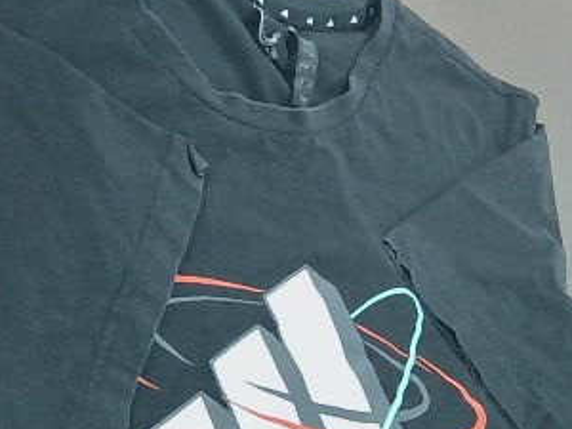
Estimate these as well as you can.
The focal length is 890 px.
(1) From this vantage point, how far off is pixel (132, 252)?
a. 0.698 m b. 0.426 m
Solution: b
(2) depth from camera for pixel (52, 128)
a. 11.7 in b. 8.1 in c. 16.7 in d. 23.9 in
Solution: c
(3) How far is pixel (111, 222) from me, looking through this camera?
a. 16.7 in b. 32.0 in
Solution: a
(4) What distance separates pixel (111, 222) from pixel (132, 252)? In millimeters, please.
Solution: 18 mm
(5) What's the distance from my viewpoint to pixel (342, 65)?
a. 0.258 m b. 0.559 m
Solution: b
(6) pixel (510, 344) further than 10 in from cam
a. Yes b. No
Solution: a
